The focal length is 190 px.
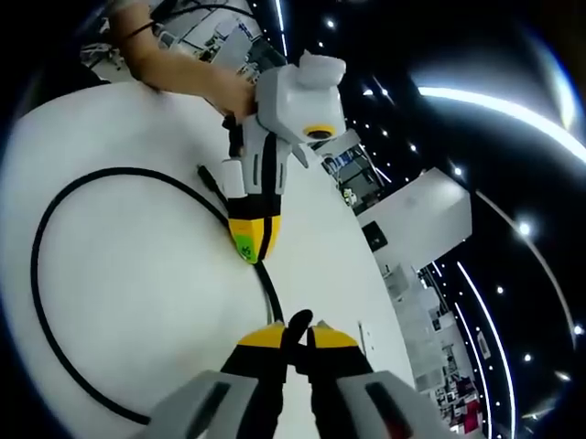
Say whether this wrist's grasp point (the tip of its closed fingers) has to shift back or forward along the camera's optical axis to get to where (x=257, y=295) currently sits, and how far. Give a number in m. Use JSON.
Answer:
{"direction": "forward", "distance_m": 0.042}

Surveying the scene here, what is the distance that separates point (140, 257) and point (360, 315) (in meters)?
0.407

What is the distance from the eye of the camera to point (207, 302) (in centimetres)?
12.2

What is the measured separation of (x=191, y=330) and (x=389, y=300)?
1001 millimetres

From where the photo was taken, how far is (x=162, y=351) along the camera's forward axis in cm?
7.4

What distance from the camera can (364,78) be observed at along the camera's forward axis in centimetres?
297.3

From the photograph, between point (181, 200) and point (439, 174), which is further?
point (439, 174)

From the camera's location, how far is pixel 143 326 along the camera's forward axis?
0.073 meters

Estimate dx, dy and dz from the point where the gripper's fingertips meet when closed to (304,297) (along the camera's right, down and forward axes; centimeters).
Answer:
(-0.1, 2.7, 10.7)

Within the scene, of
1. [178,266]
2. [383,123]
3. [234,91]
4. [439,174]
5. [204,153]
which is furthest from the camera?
[383,123]

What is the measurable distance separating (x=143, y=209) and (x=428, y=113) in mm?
3677

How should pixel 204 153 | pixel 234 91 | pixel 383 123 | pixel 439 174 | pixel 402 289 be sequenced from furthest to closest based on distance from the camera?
1. pixel 383 123
2. pixel 439 174
3. pixel 402 289
4. pixel 204 153
5. pixel 234 91

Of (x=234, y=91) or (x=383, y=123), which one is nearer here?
(x=234, y=91)

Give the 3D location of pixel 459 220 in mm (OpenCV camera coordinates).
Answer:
(2715, -197, 2358)

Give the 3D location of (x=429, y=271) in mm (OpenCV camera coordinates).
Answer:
(4206, 1214, 4929)

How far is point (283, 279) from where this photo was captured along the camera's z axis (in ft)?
0.720

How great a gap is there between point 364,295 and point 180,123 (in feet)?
1.835

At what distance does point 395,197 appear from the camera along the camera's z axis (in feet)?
9.903

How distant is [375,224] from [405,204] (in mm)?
773

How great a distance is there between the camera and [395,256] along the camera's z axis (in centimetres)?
269.0

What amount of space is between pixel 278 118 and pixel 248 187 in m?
0.061

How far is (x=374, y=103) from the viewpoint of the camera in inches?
136.31

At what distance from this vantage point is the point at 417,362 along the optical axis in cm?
62.4

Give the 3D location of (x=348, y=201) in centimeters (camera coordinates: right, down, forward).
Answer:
(37.9, -22.5, 135.3)

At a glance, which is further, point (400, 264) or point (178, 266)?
point (400, 264)

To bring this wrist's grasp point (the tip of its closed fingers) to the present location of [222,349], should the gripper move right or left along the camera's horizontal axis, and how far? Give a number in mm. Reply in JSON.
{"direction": "left", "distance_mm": 62}

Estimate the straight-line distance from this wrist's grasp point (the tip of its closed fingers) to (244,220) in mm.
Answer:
92
